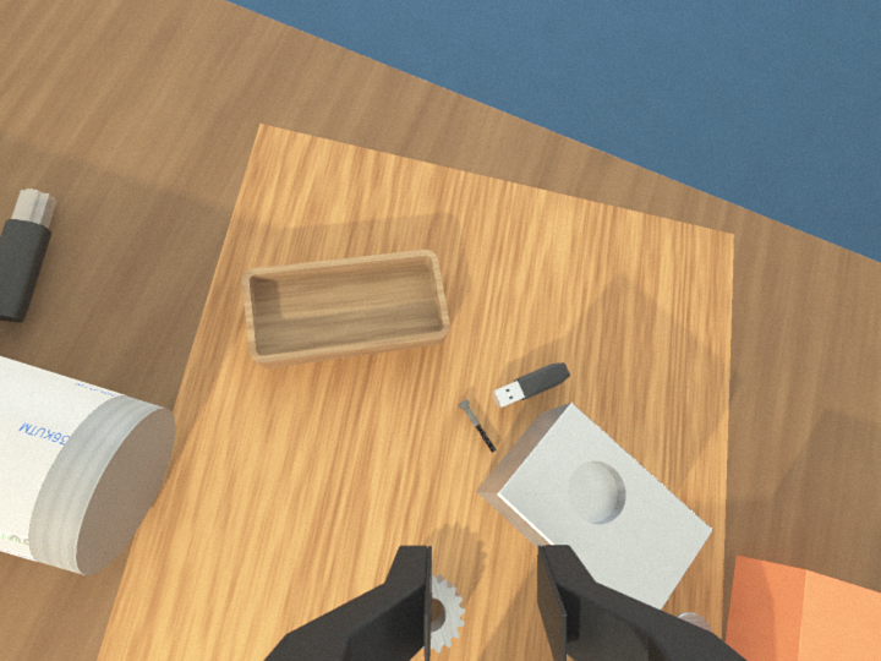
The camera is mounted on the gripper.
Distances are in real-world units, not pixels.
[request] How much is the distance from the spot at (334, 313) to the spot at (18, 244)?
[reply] roughly 13.3 centimeters
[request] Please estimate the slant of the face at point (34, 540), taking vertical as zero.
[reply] roughly 48 deg
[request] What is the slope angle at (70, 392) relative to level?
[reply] roughly 59 deg
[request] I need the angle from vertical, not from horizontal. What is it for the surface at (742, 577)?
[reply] roughly 0 deg
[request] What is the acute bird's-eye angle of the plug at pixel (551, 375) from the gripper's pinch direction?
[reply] roughly 23 deg
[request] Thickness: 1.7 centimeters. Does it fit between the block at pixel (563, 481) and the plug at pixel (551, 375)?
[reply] no
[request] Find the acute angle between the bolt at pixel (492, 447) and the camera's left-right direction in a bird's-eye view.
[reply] roughly 57 deg
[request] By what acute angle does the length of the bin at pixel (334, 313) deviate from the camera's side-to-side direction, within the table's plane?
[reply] roughly 10 deg
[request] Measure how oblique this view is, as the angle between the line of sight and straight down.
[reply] roughly 17 deg
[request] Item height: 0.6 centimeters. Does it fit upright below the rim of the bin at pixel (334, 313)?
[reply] yes
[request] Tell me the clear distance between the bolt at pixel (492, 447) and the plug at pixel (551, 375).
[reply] roughly 1.0 centimeters
